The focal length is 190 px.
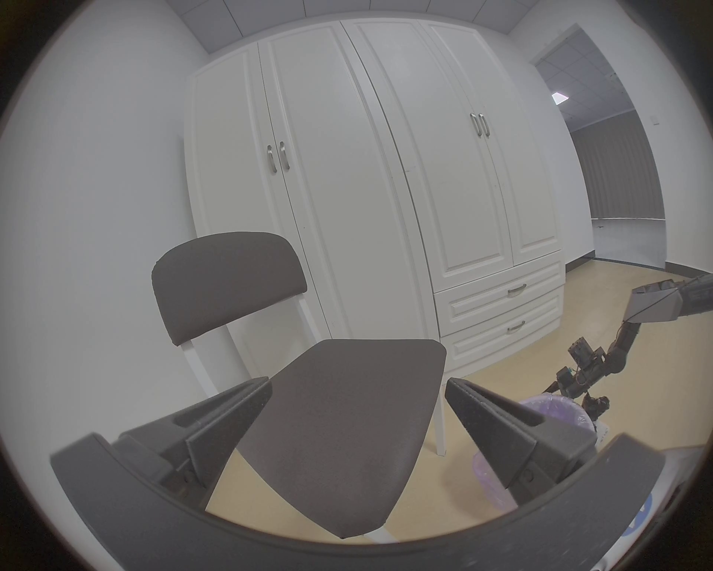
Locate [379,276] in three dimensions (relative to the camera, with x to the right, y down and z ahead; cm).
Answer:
(7.9, -3.6, 65.3)

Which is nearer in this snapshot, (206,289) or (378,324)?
(206,289)

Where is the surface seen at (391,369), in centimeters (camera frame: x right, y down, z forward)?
(6.6, 15.7, 34.3)

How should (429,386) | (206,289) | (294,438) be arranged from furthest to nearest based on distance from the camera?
(206,289) → (429,386) → (294,438)

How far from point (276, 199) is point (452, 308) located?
0.75m

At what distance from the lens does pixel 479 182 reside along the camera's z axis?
0.60 m

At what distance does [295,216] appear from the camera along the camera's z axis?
603mm

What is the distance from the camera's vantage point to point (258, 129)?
1.744 feet

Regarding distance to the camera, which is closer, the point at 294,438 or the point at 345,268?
the point at 294,438

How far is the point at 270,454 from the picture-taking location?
0.21 meters

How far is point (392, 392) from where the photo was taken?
284mm

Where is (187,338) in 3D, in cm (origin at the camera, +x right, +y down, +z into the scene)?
(-33.2, 10.3, 29.7)

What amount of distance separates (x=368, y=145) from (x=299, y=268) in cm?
47.3

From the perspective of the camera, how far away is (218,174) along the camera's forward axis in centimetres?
55.5

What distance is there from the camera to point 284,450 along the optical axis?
211mm

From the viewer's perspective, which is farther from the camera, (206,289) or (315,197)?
(315,197)

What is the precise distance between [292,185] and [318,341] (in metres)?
0.52

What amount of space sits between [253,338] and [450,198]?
894 mm

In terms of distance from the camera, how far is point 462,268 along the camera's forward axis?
66.0 cm

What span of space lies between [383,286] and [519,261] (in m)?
0.61

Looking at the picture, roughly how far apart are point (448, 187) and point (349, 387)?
0.69 metres

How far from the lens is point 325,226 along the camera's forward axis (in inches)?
24.19

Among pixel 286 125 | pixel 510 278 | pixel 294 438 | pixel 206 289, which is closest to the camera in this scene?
pixel 294 438
